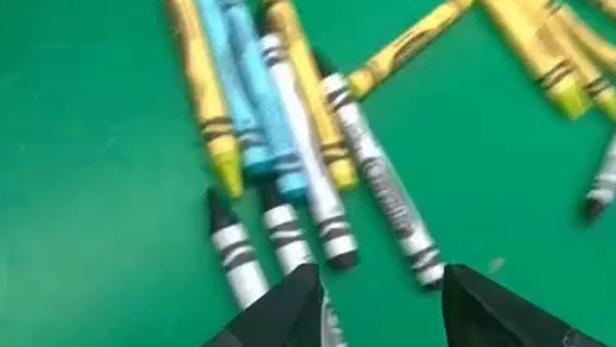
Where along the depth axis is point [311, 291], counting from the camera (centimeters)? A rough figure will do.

~9 centimetres.

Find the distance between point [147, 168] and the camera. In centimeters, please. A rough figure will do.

~15 centimetres.

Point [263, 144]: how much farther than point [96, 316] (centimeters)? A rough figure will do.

~3 centimetres.

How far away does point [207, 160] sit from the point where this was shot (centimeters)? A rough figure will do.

~15 centimetres.

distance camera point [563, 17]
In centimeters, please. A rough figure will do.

~23 centimetres.

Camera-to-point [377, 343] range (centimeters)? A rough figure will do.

~15 centimetres.

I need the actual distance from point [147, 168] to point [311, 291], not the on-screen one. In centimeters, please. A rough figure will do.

~8 centimetres.

